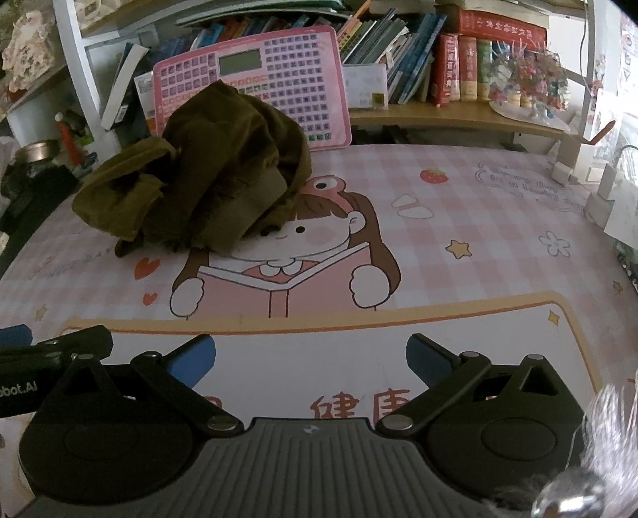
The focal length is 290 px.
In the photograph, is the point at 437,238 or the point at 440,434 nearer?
the point at 440,434

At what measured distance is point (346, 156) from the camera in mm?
406

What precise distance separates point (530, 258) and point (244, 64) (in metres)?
0.47

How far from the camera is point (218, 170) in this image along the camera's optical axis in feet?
0.88

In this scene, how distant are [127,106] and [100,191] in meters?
0.34

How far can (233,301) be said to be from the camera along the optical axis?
0.24 m

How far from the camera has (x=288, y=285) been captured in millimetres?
248

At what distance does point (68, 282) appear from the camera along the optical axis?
29.5 cm

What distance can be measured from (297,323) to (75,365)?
0.17m

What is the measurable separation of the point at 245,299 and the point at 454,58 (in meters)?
0.52

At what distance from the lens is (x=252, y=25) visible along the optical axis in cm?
37.2

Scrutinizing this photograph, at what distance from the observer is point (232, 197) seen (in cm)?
27.2

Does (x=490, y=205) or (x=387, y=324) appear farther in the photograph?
(x=490, y=205)

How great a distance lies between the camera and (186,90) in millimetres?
394

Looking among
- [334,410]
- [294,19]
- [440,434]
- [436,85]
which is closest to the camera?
[440,434]

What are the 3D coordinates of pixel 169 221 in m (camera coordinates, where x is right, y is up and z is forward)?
(-0.133, 0.043, 0.263)

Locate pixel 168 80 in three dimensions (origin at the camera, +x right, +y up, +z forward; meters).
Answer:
(-0.232, 0.308, 0.386)

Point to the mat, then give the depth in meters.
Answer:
(458,247), 0.254 meters
